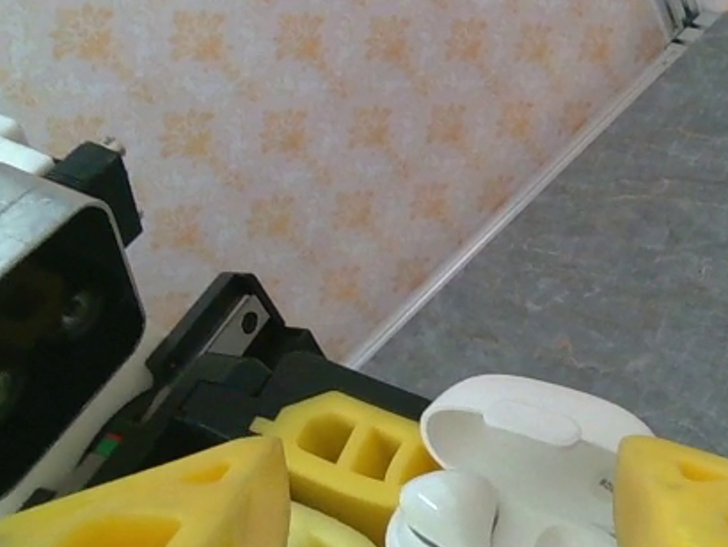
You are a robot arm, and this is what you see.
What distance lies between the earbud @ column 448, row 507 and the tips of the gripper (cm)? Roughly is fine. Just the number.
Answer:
3
